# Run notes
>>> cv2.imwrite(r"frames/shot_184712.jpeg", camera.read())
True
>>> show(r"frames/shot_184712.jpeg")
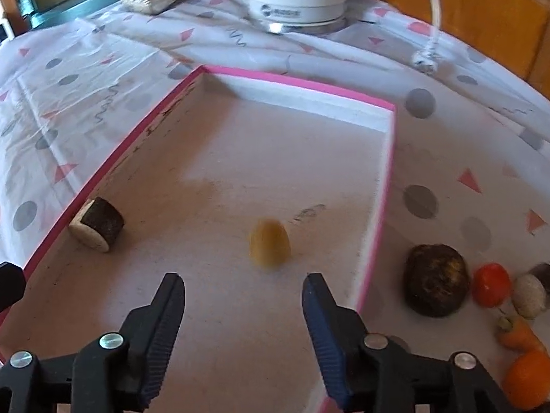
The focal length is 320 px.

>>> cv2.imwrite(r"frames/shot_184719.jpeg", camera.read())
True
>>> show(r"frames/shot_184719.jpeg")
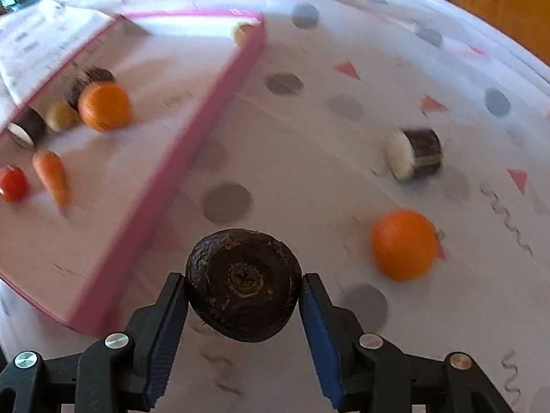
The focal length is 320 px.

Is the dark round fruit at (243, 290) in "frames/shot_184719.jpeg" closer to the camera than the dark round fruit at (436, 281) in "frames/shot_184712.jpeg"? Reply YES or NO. YES
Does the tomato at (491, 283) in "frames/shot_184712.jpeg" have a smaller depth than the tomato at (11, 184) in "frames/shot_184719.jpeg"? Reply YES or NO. YES
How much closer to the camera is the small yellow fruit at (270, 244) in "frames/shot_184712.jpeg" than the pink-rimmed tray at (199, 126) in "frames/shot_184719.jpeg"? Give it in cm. 2.7 cm
